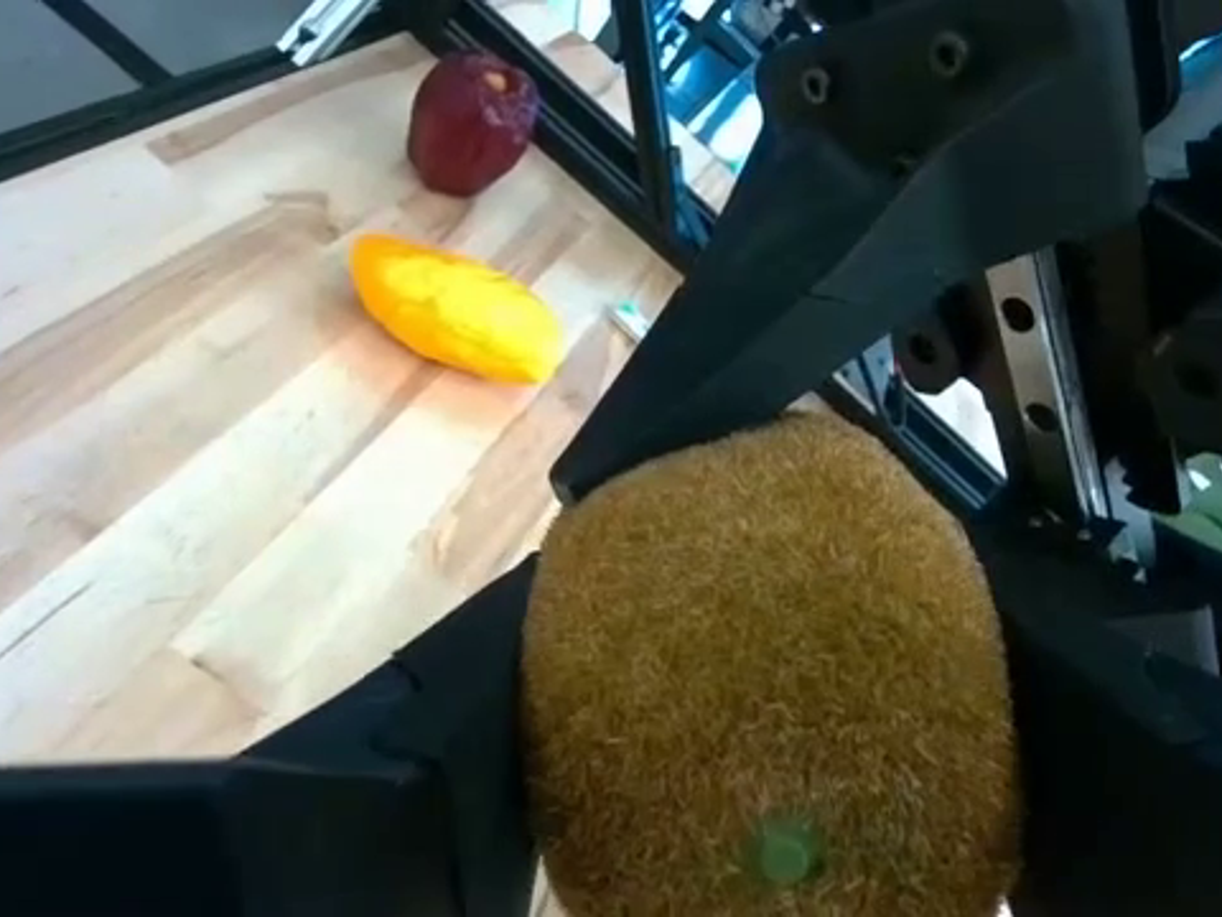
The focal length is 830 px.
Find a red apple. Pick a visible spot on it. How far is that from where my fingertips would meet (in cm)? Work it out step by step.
Where the fingertips would meet: at (766, 595), depth ≈ 10.9 cm
Red apple: at (472, 123), depth ≈ 46.8 cm
Forward = object depth − fingertip depth = 46.8 − 10.9 = 35.9 cm
Right of the fingertips ≈ -13.1 cm
Down from the fingertips ≈ -20.6 cm
Distance = √(forward² + right² + down²) = √(35.9² + (-13.1)² + (-20.6)²) = 43.4 cm
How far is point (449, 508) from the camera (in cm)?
40.0
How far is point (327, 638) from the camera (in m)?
0.334
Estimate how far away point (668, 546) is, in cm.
7.7
